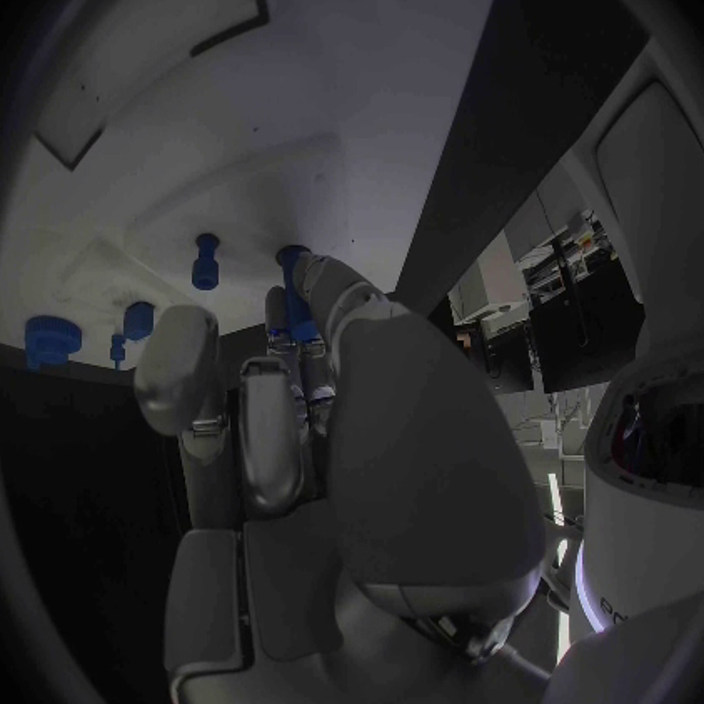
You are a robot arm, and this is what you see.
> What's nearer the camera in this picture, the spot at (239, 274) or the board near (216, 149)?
The board near (216, 149)
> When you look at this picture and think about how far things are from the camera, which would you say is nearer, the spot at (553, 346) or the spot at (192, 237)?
The spot at (192, 237)
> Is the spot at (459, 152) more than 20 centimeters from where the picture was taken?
No
